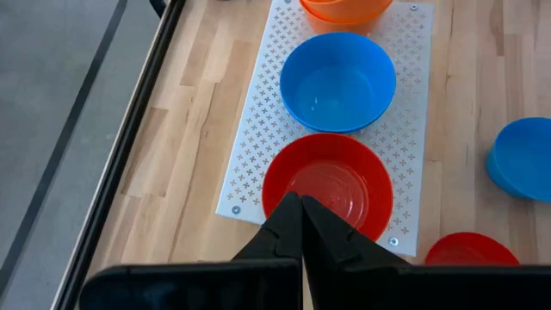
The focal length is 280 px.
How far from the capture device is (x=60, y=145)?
157.8cm

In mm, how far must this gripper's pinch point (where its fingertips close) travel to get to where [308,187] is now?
184

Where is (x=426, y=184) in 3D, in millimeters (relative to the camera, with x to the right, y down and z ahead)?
(226, 41, 422)

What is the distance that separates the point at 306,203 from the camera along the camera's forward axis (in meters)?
0.10

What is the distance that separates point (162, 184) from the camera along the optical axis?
1.595 feet

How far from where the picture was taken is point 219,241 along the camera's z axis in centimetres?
44.3

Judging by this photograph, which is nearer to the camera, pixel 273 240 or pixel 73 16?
pixel 273 240

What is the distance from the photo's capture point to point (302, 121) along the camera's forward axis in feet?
0.93

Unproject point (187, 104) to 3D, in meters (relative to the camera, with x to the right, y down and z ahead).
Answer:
(-0.172, -0.101, 0.527)

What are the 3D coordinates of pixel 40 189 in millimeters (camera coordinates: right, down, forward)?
(-1304, 171, 1511)

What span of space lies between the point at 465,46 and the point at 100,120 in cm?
175.1

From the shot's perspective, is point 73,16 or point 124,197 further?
point 73,16

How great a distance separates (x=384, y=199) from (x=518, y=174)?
0.29 meters

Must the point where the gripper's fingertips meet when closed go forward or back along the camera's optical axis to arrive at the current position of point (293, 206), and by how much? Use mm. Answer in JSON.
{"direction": "back", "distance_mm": 18}

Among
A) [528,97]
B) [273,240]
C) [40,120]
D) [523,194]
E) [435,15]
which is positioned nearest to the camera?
[273,240]

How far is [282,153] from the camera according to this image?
0.28 metres

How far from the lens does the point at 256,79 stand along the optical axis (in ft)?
1.19

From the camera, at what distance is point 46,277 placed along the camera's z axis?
1.35 meters

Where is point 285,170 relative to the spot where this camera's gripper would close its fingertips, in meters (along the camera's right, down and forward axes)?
(-0.002, -0.007, 0.177)

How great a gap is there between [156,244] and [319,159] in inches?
12.84

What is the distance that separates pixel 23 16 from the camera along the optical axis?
6.399 ft

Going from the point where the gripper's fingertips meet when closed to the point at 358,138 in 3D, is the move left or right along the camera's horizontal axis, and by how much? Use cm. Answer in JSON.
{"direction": "right", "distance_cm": 8.3}

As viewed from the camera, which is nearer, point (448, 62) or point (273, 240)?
point (273, 240)

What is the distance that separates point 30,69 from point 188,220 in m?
2.09

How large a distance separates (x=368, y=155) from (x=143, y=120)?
1.440 feet

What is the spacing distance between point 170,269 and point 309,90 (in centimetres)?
31.3

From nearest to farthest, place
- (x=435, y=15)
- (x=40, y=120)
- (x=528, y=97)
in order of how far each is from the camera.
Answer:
1. (x=528, y=97)
2. (x=435, y=15)
3. (x=40, y=120)
